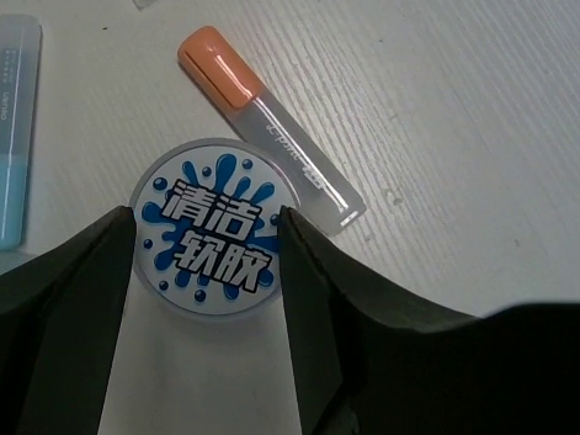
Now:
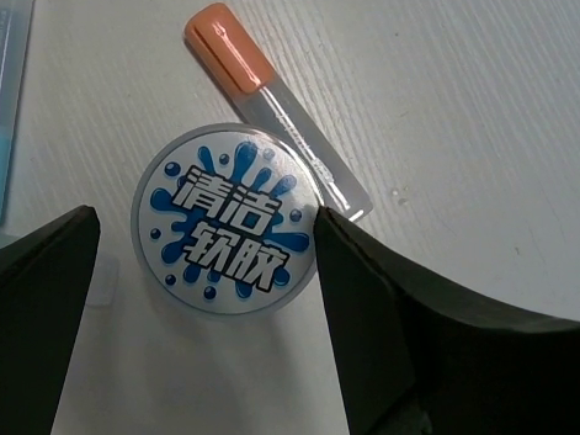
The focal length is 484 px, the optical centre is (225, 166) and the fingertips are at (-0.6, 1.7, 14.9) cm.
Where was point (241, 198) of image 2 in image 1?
[224, 206]
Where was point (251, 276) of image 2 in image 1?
[238, 278]
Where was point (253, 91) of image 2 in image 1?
[243, 106]
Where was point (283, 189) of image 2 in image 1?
[263, 195]
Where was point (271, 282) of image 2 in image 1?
[256, 283]
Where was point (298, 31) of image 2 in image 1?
[285, 45]
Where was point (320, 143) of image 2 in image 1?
[311, 150]
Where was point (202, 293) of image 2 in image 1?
[193, 297]
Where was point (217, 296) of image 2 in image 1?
[207, 298]
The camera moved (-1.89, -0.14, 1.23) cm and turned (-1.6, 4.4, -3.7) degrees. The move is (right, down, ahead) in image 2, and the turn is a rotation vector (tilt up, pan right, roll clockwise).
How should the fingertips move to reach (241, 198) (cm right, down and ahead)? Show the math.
In image 1: (224, 206)
Lens distortion: small
With the camera's turn undone = (224, 206) rotated by (1.6, -4.4, 3.7) degrees = (185, 191)
Shift in x = 185 - 241 = -56 px
Pixels from centre = 185 - 225 = -40 px
Depth = (focal length × move right - pixels from centre × move ahead) / shift = (484 × (-1.89) - (-40) × 1.23) / (-56) = (-914.76 - (-49.2)) / (-56) = -865.56 / (-56) = 15.5 cm
Right of the camera = (x - centre x) × depth / focal length = (241 - 225) × 15.5 / 484 = 0.5 cm
Down from the camera = (y - centre y) × depth / focal length = (198 - 166) × 15.5 / 484 = 1.0 cm
Offset = (right, down, depth) - fingertips = (0.5, 1.0, 15.5) - (-0.6, 1.7, 14.9) = (1.1, -0.7, 0.6) cm
Between the fingers? maybe
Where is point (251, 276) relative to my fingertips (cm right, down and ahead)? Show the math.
In image 1: (238, 278)
Lens distortion: small
With the camera's turn undone = (238, 278) rotated by (1.6, -4.4, 3.7) degrees = (194, 263)
Shift in x = 194 - 251 = -57 px
Pixels from centre = 194 - 225 = -31 px
Depth = (focal length × move right - pixels from centre × move ahead) / shift = (484 × (-1.89) - (-31) × 1.23) / (-57) = (-914.76 - (-38.13)) / (-57) = -876.63 / (-57) = 15.4 cm
Right of the camera = (x - centre x) × depth / focal length = (251 - 225) × 15.4 / 484 = 0.8 cm
Down from the camera = (y - centre y) × depth / focal length = (276 - 166) × 15.4 / 484 = 3.5 cm
Offset = (right, down, depth) - fingertips = (0.8, 3.5, 15.4) - (-0.6, 1.7, 14.9) = (1.4, 1.8, 0.5) cm
Between the fingers? maybe
